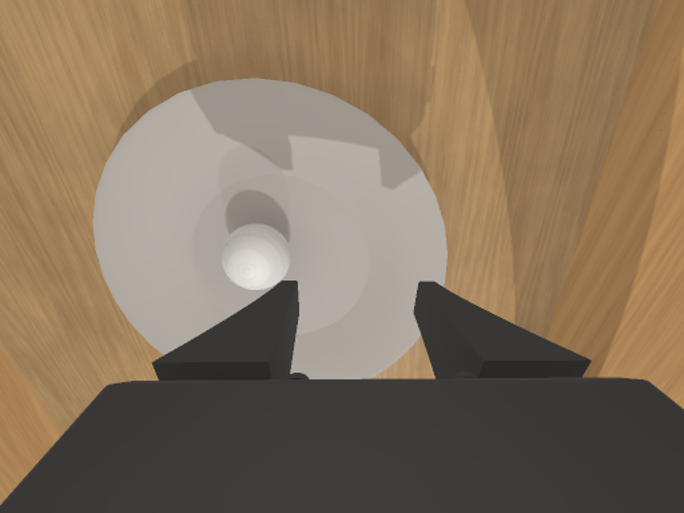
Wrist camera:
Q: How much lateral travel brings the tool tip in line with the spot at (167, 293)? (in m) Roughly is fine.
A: left 0.13
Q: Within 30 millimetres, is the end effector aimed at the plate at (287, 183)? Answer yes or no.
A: No
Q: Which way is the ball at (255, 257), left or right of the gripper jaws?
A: left
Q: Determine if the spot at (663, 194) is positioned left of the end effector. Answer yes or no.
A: No
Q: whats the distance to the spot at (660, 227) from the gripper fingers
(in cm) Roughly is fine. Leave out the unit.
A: 23
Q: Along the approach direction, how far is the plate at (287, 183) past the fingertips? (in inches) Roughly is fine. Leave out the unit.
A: 3
